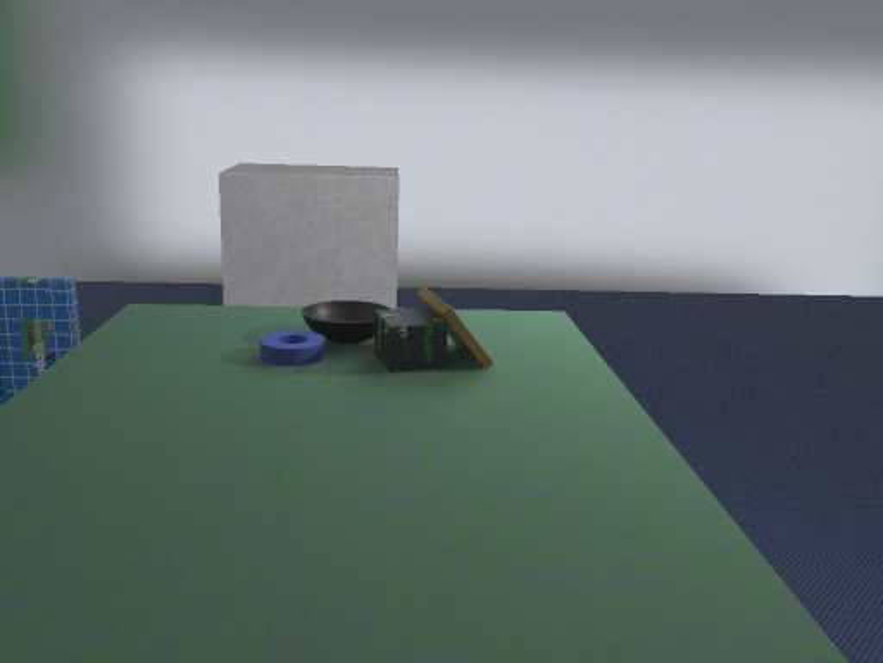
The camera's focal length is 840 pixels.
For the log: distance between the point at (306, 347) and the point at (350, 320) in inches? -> 5.8
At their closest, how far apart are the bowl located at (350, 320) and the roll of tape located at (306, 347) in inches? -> 0.4
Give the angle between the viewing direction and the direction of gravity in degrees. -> 74
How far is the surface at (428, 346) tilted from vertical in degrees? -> 0
